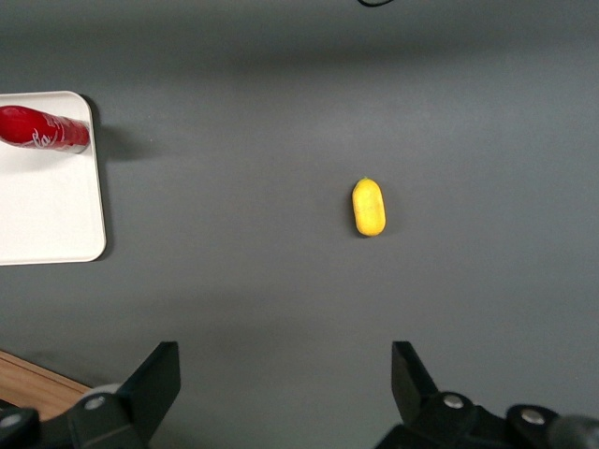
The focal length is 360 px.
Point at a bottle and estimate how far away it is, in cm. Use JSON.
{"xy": [25, 128], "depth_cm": 44.3}
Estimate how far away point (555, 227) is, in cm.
57.0
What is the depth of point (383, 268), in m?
0.580
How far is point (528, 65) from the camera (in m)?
0.541
